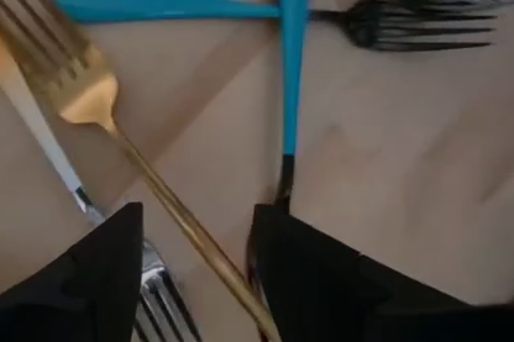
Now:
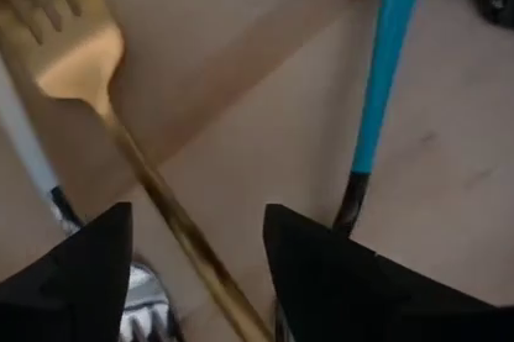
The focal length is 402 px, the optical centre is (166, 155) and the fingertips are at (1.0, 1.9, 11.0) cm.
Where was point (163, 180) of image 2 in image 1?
[157, 174]
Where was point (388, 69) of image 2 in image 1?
[295, 83]
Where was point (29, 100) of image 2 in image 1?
[56, 128]
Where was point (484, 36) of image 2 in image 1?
[356, 57]
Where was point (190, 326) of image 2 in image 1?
[185, 286]
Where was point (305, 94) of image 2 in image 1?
[244, 106]
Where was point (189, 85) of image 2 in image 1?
[165, 107]
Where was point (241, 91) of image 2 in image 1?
[200, 108]
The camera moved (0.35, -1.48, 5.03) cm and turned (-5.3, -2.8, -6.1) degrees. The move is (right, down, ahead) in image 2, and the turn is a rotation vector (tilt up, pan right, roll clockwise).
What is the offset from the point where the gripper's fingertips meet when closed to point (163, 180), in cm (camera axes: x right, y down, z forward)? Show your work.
Same point in image 1: (157, 174)
Lens distortion: small
Corrected for the turn = (157, 174) rotated by (5.3, 2.8, 6.1) degrees = (177, 137)
Parallax in y = 137 - 180 = -43 px
Pixels from centre = 137 - 155 = -18 px
Depth = (focal length * move down - pixels from centre * move ahead) / parallax = (402 * (-1.48) - (-18) * 5.03) / (-43) = (-594.96 - (-90.54)) / (-43) = -504.42 / (-43) = 11.7 cm
Right of the camera = (x - centre x) * depth / focal length = (163 - 166) * 11.7 / 402 = -0.1 cm
Down from the camera = (y - centre y) * depth / focal length = (180 - 155) * 11.7 / 402 = 0.7 cm
From the fingertips = (right, down, depth) - fingertips = (-0.1, 0.7, 11.7) - (1.0, 1.9, 11.0) = (-1.1, -1.2, 0.7) cm
Between the fingers? maybe
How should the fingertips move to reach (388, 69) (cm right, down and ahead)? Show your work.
Same point in image 1: (295, 83)
Lens distortion: small
Corrected for the turn = (295, 83) rotated by (5.3, 2.8, 6.1) degrees = (329, 58)
Parallax in x = 329 - 388 = -59 px
Pixels from centre = 329 - 166 = 163 px
Depth = (focal length * move right - pixels from centre * move ahead) / parallax = (402 * 0.35 - 163 * 5.03) / (-59) = (140.7 - 819.89) / (-59) = -679.19 / (-59) = 11.5 cm
Right of the camera = (x - centre x) * depth / focal length = (388 - 166) * 11.5 / 402 = 6.4 cm
Down from the camera = (y - centre y) * depth / focal length = (69 - 155) * 11.5 / 402 = -2.5 cm
From the fingertips = (right, down, depth) - fingertips = (6.4, -2.5, 11.5) - (1.0, 1.9, 11.0) = (5.4, -4.4, 0.5) cm
Between the fingers? no
